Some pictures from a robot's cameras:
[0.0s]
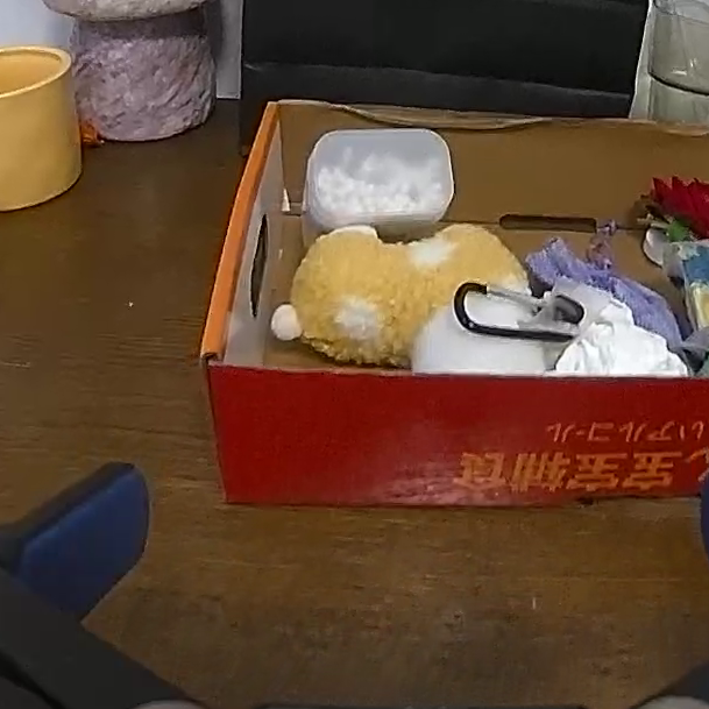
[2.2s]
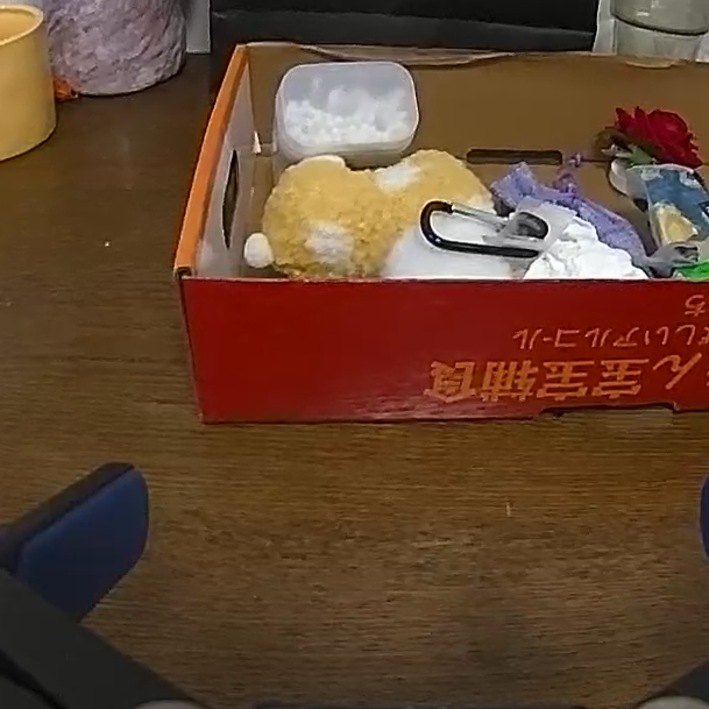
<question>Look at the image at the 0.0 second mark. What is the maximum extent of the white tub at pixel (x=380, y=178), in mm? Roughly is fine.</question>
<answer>approximately 69 millimeters</answer>
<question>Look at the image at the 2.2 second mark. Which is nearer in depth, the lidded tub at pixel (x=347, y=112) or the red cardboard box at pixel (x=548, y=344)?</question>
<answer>the red cardboard box</answer>
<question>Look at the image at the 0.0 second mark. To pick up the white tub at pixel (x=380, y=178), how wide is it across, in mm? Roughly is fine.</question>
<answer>approximately 47 millimeters</answer>
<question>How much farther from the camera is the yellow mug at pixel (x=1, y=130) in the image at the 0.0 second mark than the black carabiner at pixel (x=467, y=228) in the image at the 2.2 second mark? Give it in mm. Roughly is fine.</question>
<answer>103 millimeters</answer>
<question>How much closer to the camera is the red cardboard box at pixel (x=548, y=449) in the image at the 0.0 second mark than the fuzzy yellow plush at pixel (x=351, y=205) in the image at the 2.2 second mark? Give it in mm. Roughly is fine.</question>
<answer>70 millimeters</answer>
